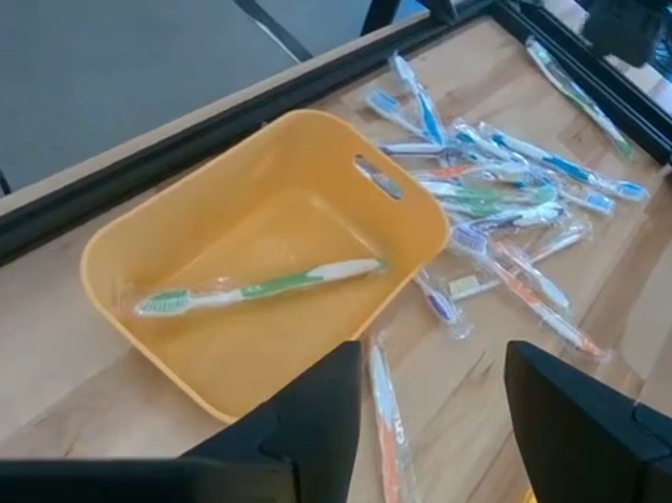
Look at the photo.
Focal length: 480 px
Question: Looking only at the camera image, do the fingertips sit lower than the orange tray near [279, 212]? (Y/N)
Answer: Y

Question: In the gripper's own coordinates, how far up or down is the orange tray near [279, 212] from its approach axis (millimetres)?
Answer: 32 millimetres down

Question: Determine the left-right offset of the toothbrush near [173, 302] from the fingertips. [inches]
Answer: 6 inches left

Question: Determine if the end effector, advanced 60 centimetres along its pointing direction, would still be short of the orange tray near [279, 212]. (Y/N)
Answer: N

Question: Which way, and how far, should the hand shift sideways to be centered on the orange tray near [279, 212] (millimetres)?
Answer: 107 millimetres left

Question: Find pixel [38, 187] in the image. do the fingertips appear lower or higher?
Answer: lower

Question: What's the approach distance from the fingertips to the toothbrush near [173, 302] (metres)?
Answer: 0.18 metres

